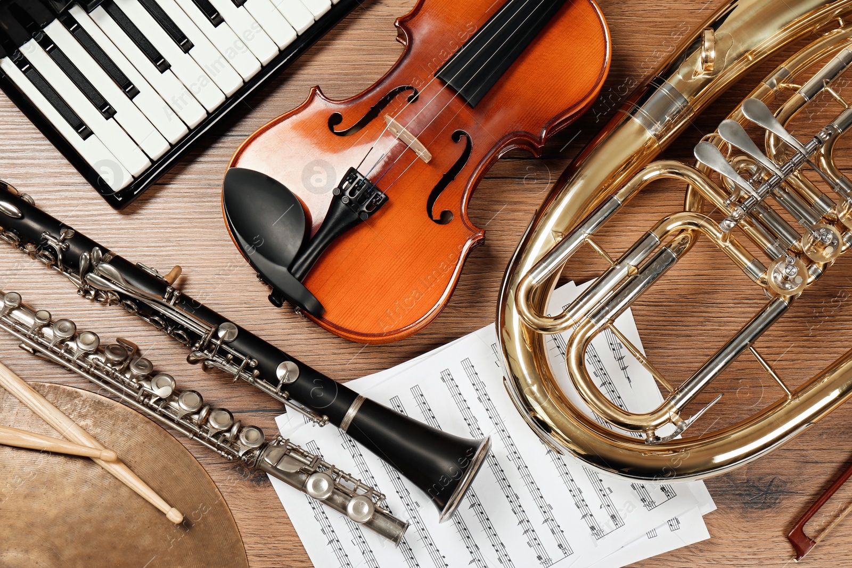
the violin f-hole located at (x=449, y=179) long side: 7.7cm
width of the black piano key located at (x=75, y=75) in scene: 1.0cm
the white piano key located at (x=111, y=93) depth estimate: 58.1cm
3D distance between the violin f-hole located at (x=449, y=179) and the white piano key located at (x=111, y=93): 28.1cm
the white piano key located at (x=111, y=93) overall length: 13.9cm
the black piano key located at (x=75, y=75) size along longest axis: 8.9cm
